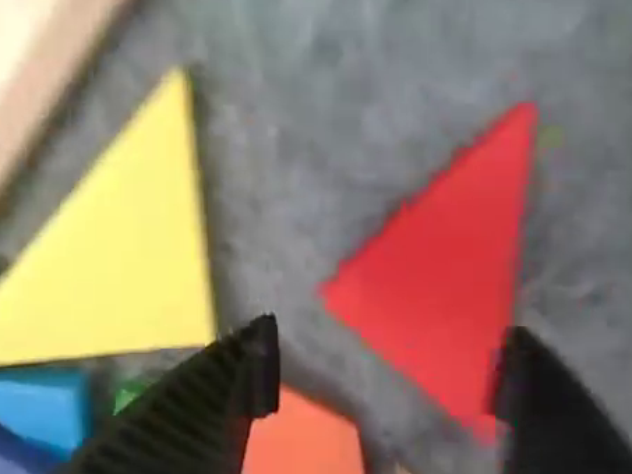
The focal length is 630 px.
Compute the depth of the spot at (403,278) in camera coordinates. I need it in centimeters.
16.4 cm
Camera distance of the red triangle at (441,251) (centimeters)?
16.2 cm
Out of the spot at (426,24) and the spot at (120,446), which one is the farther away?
The spot at (426,24)
